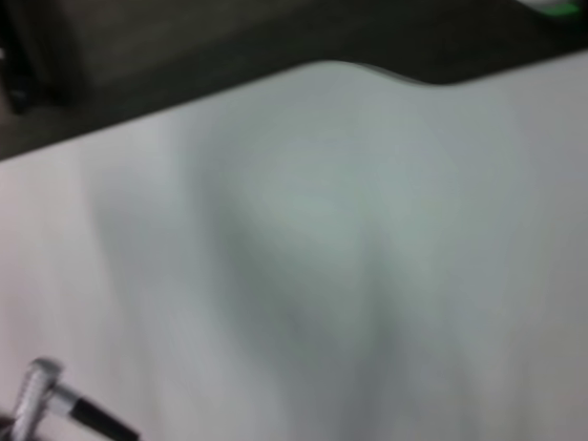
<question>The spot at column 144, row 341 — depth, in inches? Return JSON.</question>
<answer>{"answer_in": 15.1}</answer>
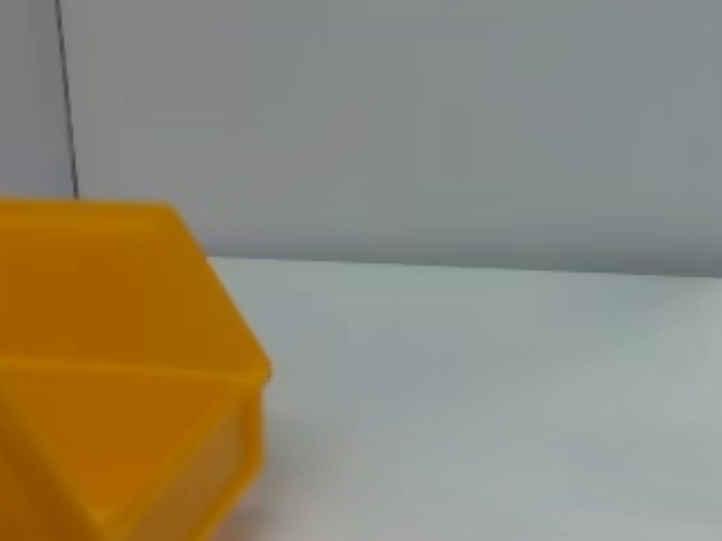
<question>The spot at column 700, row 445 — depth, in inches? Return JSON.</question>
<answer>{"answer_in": 22.6}</answer>
